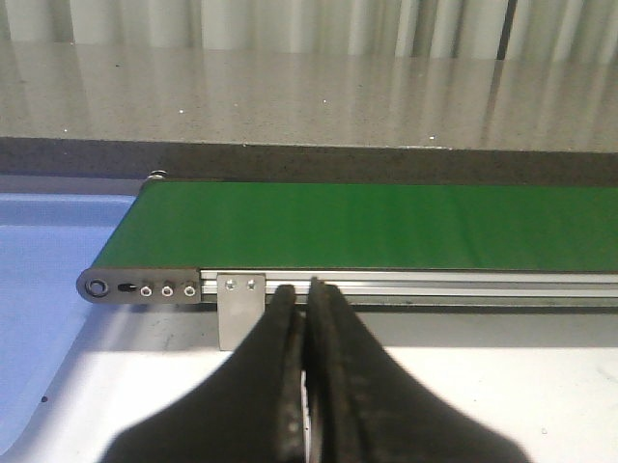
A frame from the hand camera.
<question>how far away is the spot at (x=216, y=227) from the camera in this shot
Give it in inches.</question>
<answer>Around 14.9 inches.</answer>
<question>The spot at (x=192, y=254) and the spot at (x=48, y=261): which is further from the camera?</question>
<answer>The spot at (x=48, y=261).</answer>
<question>Work out how far the spot at (x=192, y=254) is from the light blue tray at (x=39, y=290). Give it in inches.</question>
<answer>Around 6.4 inches.</answer>
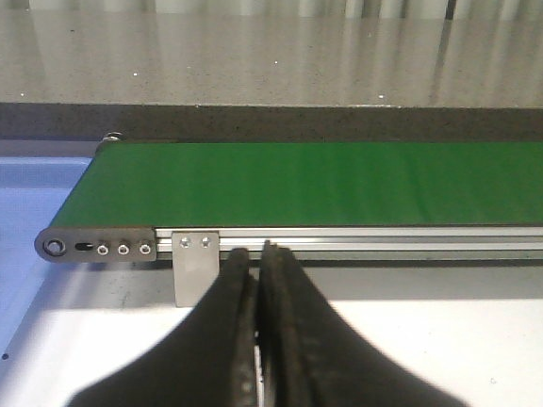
<question>how far away is the blue tray at (x=12, y=206) from the camera in this shot
Give it in inches.</question>
<answer>Around 18.4 inches.</answer>
<question>The spot at (x=408, y=133) and the green belt at (x=338, y=183): which is further from the camera?</question>
<answer>The spot at (x=408, y=133).</answer>
<question>Work out how far the spot at (x=477, y=208) is from the green belt at (x=338, y=183). Give it in inches.</question>
<answer>Around 4.2 inches.</answer>
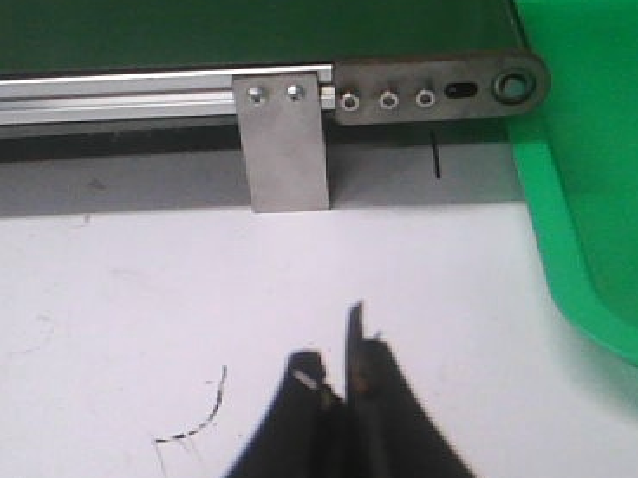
<question>how far away is the spot at (x=136, y=184) from the camera in this shot
Give it in inches.</question>
<answer>Around 15.3 inches.</answer>
<question>The spot at (x=635, y=411) and the spot at (x=377, y=187): which is further from the camera?</question>
<answer>The spot at (x=377, y=187).</answer>
<question>Work out how far the spot at (x=377, y=187) is from the spot at (x=136, y=184). Give it in inches.</question>
<answer>Around 4.3 inches.</answer>
